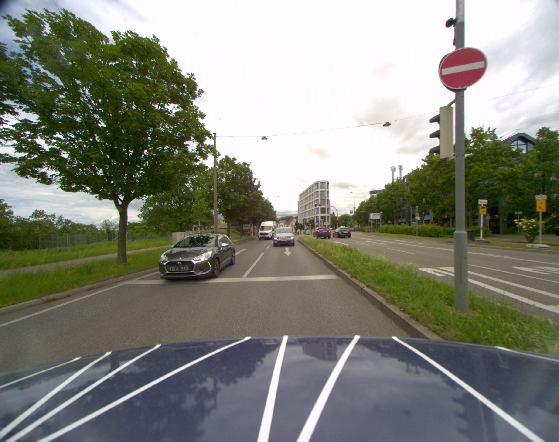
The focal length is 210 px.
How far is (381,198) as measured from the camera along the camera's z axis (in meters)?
64.7

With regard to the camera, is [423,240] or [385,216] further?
[385,216]

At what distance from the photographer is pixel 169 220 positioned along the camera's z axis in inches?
1095

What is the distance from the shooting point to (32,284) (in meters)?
6.06

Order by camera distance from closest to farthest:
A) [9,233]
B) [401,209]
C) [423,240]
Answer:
[423,240] < [9,233] < [401,209]

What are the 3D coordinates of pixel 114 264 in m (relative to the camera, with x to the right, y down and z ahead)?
(-7.12, 1.90, 9.34)

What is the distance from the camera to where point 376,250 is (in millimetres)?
13754

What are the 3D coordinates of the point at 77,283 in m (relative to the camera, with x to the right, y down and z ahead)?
(-5.77, 1.80, 6.21)

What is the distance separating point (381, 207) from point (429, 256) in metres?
57.8

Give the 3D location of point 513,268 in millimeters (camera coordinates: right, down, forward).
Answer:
(8530, 1732, 7354)

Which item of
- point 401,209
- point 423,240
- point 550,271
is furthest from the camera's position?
point 401,209

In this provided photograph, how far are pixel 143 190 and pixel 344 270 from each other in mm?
8192

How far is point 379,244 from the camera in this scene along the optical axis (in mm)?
17849

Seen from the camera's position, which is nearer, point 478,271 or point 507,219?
point 478,271

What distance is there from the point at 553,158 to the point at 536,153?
3.07 m

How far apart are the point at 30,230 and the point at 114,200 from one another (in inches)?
2316

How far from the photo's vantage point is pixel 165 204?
30.9 metres

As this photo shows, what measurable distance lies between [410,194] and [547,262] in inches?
1635

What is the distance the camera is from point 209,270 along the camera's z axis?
254 inches

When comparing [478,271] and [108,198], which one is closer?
[478,271]

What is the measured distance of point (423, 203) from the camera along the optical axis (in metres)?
38.0

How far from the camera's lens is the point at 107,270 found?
841cm

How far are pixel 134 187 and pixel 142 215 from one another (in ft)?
83.3
